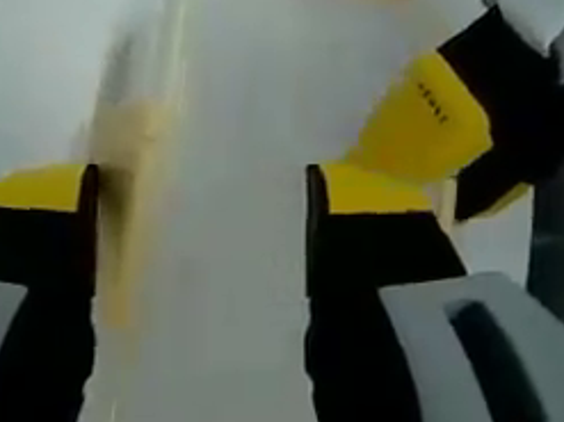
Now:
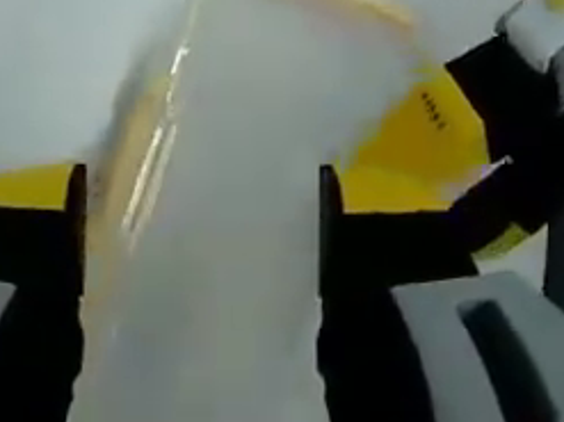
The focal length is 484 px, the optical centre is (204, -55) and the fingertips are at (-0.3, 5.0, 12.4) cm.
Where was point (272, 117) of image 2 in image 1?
[274, 110]
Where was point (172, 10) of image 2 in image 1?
out of view
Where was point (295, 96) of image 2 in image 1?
[294, 85]
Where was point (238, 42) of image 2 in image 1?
[230, 31]
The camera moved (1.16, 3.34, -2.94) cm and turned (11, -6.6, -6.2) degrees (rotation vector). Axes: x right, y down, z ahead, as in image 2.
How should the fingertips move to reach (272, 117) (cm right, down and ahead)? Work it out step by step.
Match in image 1: (274, 110)
Lens distortion: small
Corrected for the turn = (274, 110) rotated by (-11, 6.6, 6.2) degrees = (316, 239)
Disparity in y = 239 - 117 = 122 px
Pixels from centre = 239 - (-55) = 294 px
Depth = (focal length · move down - pixels from centre · move ahead) / disparity = (484 · 3.34 - 294 · (-2.94)) / 122 = (1616.56 - (-864.36)) / 122 = 2480.92 / 122 = 20.3 cm
Right of the camera ≈ 3.0 cm
Down from the camera ≈ 7.6 cm
From the fingertips = (right, down, depth) - fingertips = (3.0, 7.6, 20.3) - (-0.3, 5.0, 12.4) = (3.3, 2.6, 7.9) cm
Between the fingers? no
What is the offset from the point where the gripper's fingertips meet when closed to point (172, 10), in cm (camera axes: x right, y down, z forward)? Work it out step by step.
Match in image 1: out of view, so can't triangulate
Estimated depth ≈ 22.7 cm
Right of the camera = (x - centre x) · depth / focal length = (172 - 204) · 22.7 / 484 = -1.5 cm
Down from the camera = (y - centre y) · depth / focal length = (10 - (-55)) · 22.7 / 484 = 3.0 cm
From the fingertips = (right, down, depth) - fingertips = (-1.5, 3.0, 22.7) - (-0.3, 5.0, 12.4) = (-1.2, -2.0, 10.3) cm
Between the fingers? no
